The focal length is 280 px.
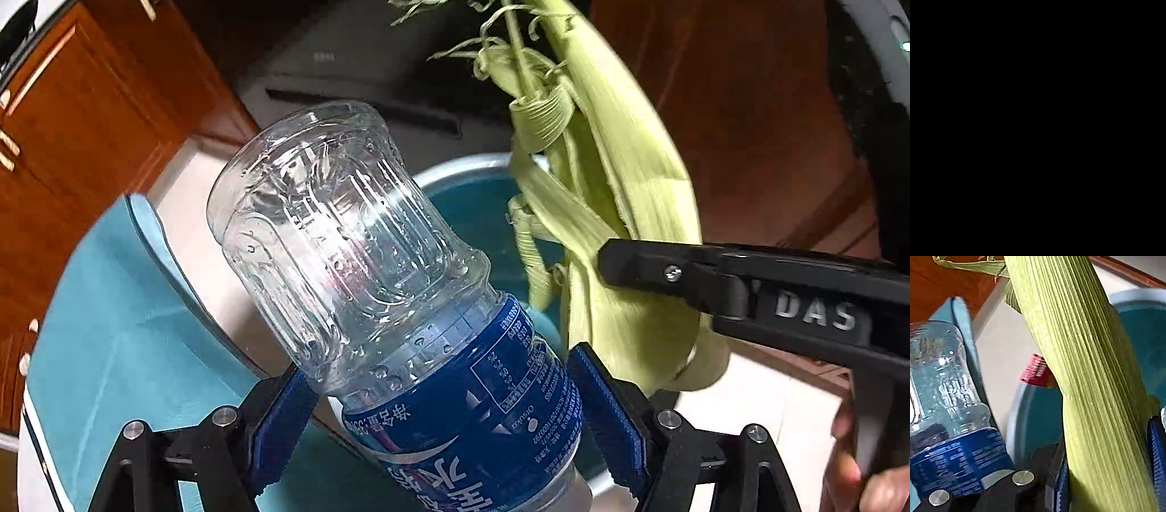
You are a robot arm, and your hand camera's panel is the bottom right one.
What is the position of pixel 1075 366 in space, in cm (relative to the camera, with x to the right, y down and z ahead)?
(1.2, -0.6, 9.2)

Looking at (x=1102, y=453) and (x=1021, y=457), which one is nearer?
(x=1102, y=453)

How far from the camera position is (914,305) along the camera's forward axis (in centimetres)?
113.1

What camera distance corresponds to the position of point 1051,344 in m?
0.09

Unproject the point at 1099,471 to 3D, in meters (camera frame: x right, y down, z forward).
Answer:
(0.020, 0.031, 0.094)

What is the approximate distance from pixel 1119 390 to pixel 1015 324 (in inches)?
43.35

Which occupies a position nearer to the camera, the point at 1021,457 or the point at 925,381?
the point at 925,381

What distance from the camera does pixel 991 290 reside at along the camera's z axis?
49.17 inches

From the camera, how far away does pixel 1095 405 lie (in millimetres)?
92

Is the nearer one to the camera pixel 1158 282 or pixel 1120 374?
pixel 1120 374

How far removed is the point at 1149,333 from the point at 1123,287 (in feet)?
2.00

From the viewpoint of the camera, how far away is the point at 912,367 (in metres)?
0.16

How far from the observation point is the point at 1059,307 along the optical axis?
9.1cm

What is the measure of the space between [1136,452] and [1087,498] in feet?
0.08

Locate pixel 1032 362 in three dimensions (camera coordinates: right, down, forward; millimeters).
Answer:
(-5, -21, 281)

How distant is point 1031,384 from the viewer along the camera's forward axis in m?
0.28

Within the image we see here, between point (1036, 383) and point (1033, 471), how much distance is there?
0.637 ft

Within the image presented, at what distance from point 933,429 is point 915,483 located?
0.115 feet

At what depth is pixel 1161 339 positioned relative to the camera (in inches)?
9.24

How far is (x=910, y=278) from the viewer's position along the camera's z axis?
1053 mm

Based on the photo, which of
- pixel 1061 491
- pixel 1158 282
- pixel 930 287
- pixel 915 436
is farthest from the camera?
pixel 930 287

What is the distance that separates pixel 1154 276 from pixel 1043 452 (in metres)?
0.56

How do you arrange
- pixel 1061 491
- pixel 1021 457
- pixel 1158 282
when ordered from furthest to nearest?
pixel 1158 282 → pixel 1021 457 → pixel 1061 491
